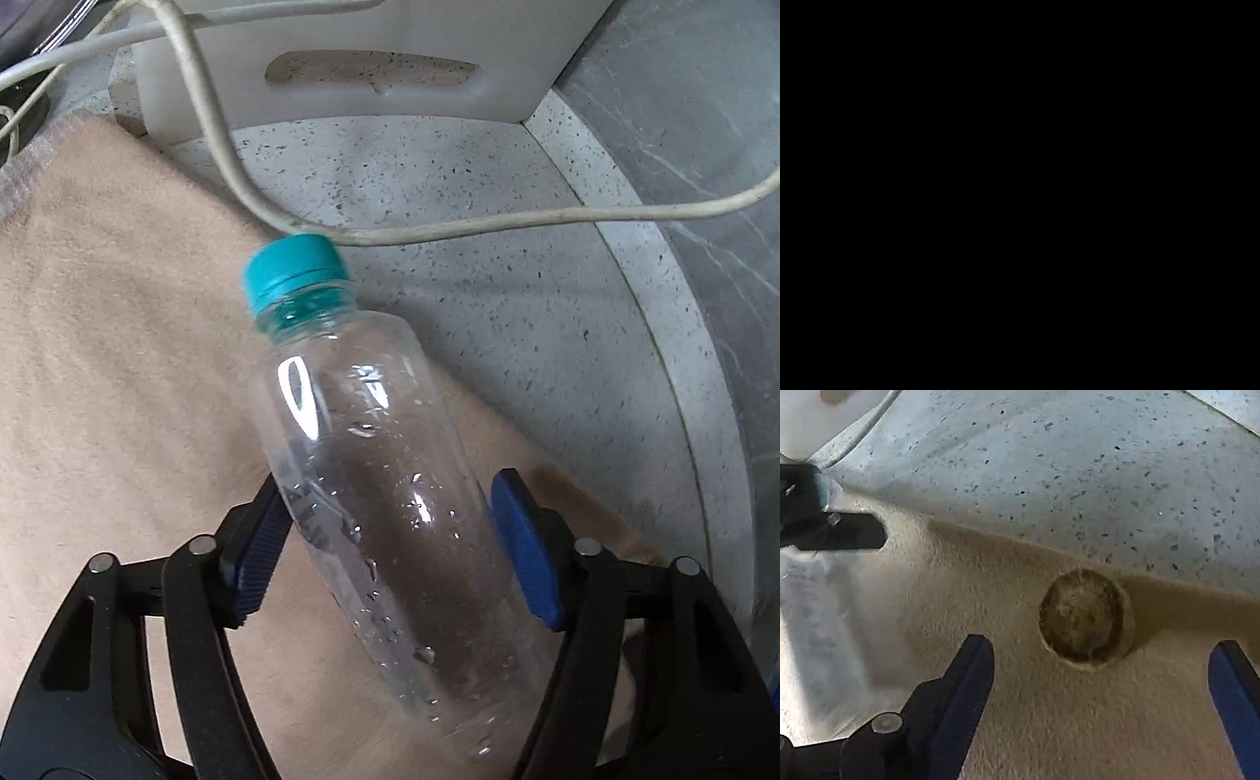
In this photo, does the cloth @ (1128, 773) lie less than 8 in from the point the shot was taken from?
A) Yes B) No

A

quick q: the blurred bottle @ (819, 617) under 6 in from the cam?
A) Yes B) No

B

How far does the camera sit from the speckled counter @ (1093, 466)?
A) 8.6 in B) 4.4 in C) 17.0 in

A

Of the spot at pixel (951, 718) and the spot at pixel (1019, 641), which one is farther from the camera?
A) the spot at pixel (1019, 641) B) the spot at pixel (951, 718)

A

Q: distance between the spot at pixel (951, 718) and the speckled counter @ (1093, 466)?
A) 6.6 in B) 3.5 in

A

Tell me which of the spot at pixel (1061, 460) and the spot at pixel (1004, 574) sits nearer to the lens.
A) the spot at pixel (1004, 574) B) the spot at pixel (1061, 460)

A

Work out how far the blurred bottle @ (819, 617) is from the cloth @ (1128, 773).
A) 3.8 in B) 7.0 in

B

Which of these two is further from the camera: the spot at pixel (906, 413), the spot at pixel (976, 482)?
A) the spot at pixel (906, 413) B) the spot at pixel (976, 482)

A

